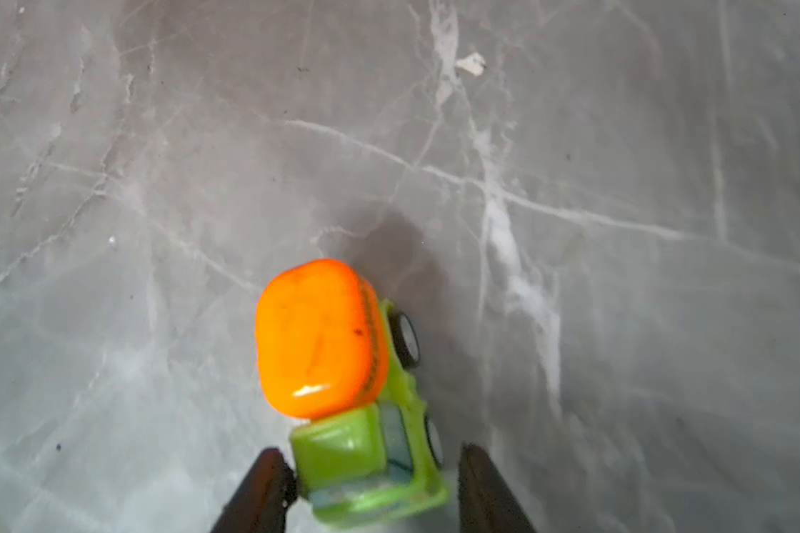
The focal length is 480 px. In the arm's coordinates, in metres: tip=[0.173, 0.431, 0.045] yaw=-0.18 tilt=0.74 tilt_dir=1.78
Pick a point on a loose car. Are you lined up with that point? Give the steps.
Loose car: pixel (339, 369)
Where the gripper would land if it went straight down: (365, 472)
Error right in the image ≈ -0.003 m
Error up in the image ≈ 0.019 m
Image right, in the arm's axes = (cos(yaw), sin(yaw)) = (cos(-0.18), sin(-0.18)) = (0.984, -0.179)
Image up, in the arm's axes = (-sin(yaw), cos(yaw)) = (0.179, 0.984)
Move = error right · image right + error up · image up = -0.003 · (0.984, -0.179) + 0.019 · (0.179, 0.984) = (0.000, 0.019) m
Goal = tip + move = (0.173, 0.431) + (0.000, 0.019) = (0.173, 0.450) m
Distance to move = √(0.000² + 0.019²) = 0.019 m
Lined up (within 0.02 m)? 0.019 < 0.02, so yes
